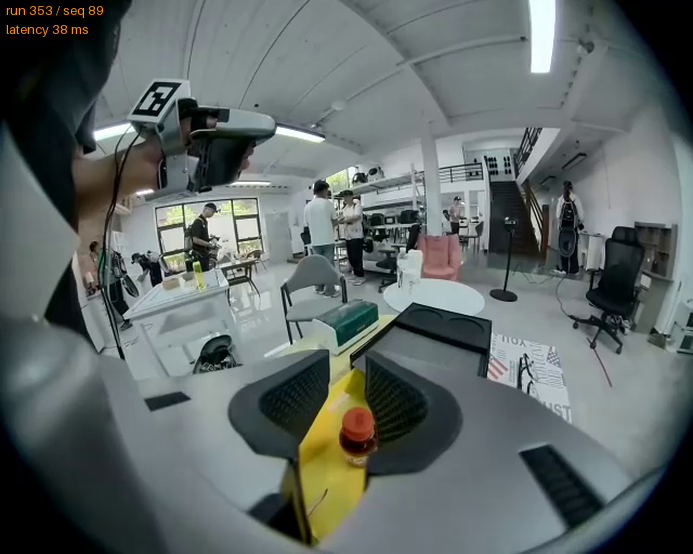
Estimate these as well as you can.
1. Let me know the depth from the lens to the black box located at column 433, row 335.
1.0 ft
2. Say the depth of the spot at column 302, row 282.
4.7 ft
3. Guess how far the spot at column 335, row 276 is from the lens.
4.6 ft
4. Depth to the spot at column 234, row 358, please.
3.7 ft
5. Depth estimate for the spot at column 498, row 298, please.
6.0 ft
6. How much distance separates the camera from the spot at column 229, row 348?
3.9 ft
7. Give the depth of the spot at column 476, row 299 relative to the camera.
2.2 ft
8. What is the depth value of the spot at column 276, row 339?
5.7 ft
